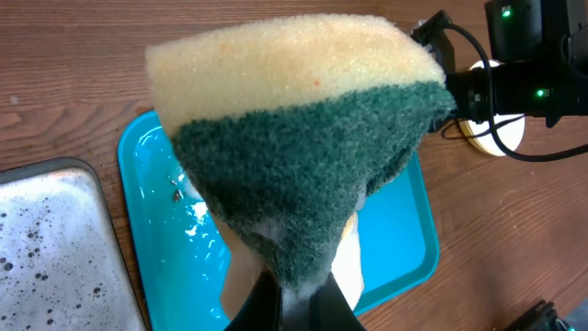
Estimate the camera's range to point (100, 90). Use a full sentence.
From the lens, point (100, 90) is about 32.0 cm away.

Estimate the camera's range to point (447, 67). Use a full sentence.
From the lens, point (447, 67) is about 36.0 cm away.

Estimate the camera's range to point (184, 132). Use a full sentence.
From the lens, point (184, 132) is about 5.4 cm away.

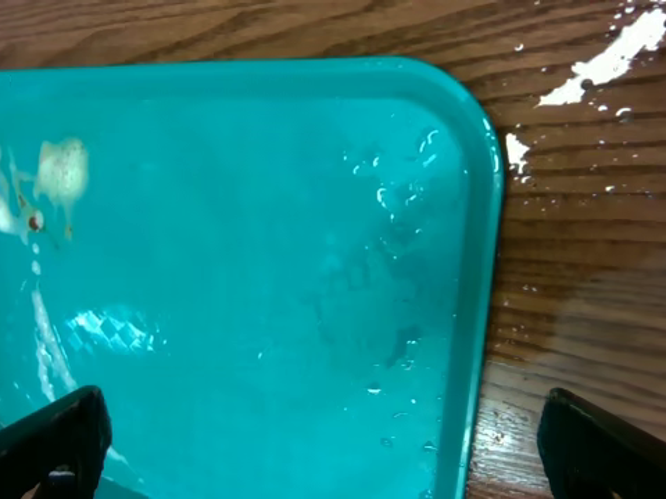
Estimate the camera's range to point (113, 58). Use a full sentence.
From the lens, point (113, 58) is about 25.1 cm away.

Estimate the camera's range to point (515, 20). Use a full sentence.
From the lens, point (515, 20) is about 16.6 cm away.

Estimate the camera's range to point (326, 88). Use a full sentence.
From the lens, point (326, 88) is about 19.7 cm away.

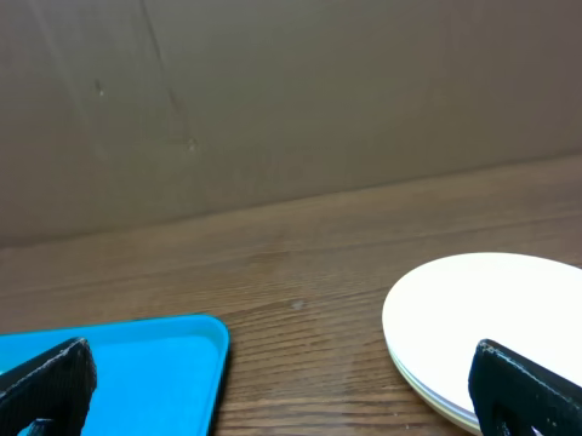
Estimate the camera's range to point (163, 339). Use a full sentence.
From the lens, point (163, 339) is about 38.6 cm away.

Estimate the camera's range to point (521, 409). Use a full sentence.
From the lens, point (521, 409) is about 7.7 cm away.

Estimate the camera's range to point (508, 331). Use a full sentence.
From the lens, point (508, 331) is about 31.2 cm away.

